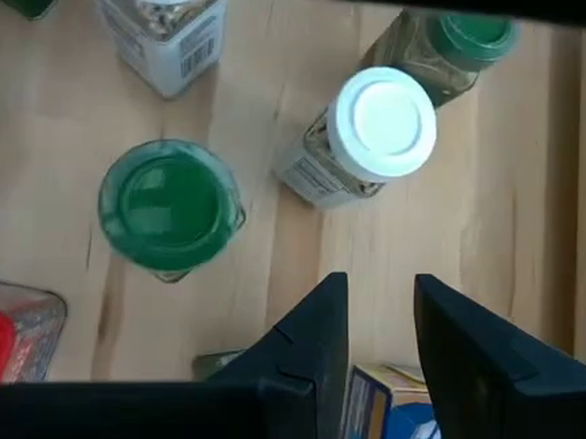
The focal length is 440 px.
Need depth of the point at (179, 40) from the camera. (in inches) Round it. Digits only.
8
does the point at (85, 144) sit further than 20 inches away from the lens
No.
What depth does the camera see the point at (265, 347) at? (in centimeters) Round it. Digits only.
7
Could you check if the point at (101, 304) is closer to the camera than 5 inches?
No.
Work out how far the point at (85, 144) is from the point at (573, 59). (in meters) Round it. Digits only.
0.36
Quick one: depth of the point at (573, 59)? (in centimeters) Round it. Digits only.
33
